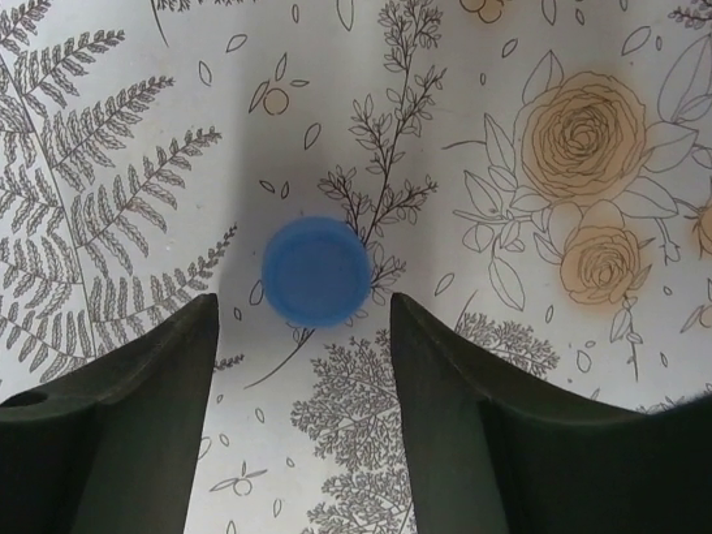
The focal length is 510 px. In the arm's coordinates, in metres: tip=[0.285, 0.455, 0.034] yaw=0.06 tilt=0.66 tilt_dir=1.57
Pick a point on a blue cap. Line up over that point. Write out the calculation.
Blue cap: at (316, 271)
Spot straight below the gripper: (302, 302)
Offset right in the picture ≈ 0.005 m
Offset up in the picture ≈ 0.011 m
Picture right, in the arm's axes = (cos(yaw), sin(yaw)) = (cos(0.06), sin(0.06)) = (0.998, 0.060)
Picture up, in the arm's axes = (-sin(yaw), cos(yaw)) = (-0.060, 0.998)
Move = offset right × picture right + offset up × picture up = 0.005 × (0.998, 0.060) + 0.011 × (-0.060, 0.998) = (0.004, 0.011) m
New position = tip + move = (0.285, 0.455) + (0.004, 0.011) = (0.289, 0.466) m
Length of the move = √(0.004² + 0.011²) = 0.012 m
Already lined up (within 0.02 m)? 0.012 < 0.02, so yes
